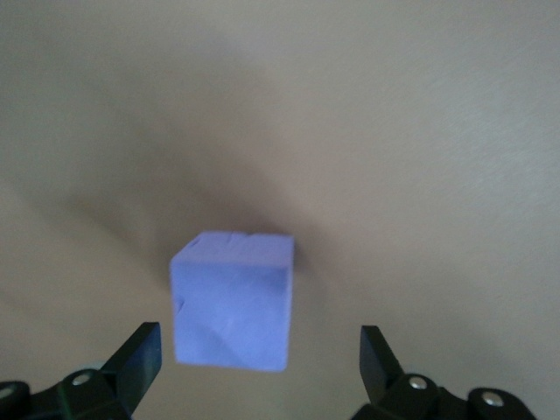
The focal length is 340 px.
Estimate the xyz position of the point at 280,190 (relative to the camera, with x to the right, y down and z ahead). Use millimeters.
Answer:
(-1, -15, 212)

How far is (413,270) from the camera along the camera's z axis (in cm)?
21.5

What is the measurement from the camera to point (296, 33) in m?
0.183

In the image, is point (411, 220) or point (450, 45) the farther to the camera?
point (411, 220)

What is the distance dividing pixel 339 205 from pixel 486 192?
8.4cm

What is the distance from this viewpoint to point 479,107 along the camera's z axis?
7.15 inches

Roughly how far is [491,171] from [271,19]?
0.487 feet

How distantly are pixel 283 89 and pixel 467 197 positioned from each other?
124mm

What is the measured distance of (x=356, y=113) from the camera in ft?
0.629

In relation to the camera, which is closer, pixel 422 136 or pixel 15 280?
pixel 422 136

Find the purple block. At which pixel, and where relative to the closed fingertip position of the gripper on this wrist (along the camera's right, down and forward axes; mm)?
(233, 301), offset (-14, -19, 4)

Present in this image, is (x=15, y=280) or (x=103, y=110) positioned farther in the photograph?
(x=15, y=280)

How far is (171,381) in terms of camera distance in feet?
0.895

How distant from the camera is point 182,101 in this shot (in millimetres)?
203

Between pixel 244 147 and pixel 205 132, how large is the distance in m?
0.026

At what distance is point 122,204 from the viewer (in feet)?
0.755

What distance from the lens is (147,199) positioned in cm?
22.6

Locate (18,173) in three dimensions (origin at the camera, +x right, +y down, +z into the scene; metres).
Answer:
(-0.184, -0.028, 0.235)
